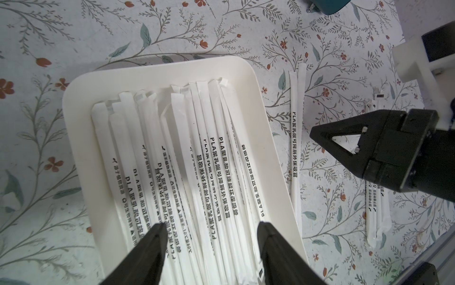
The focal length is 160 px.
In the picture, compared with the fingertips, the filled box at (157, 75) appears higher.
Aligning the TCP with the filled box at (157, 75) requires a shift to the left.
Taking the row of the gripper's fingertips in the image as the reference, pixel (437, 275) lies below it.
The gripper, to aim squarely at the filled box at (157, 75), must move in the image up.
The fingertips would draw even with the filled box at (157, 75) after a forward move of 0.111 m.
